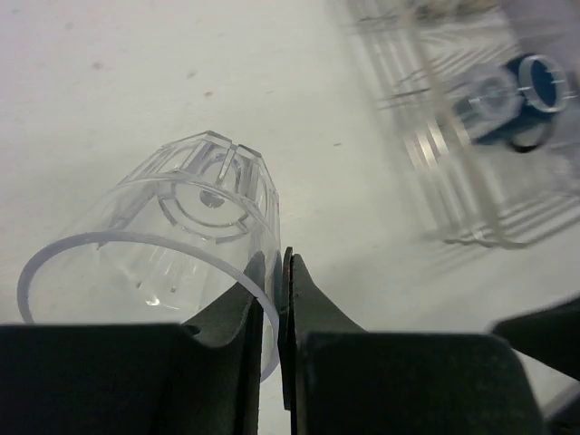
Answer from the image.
Input: Work out how far the blue mug at (535,82) is from the camera's viewpoint.
1) 23 centimetres
2) 40 centimetres
Output: 2)
Input: Measure the straight-line distance from the blue mug at (535,82) to pixel (537,161).
1) 12 centimetres
2) 19 centimetres
Output: 2)
Input: Can you estimate how far pixel (120,114) is from pixel (325,322)?
1) 21 centimetres
2) 34 centimetres
Output: 2)
Input: the depth at pixel (234,87)?
1) 21 centimetres
2) 39 centimetres
Output: 2)
Input: Pixel (369,256) and pixel (537,161): which of them is farther from the lens?
1) pixel (537,161)
2) pixel (369,256)
Output: 1)
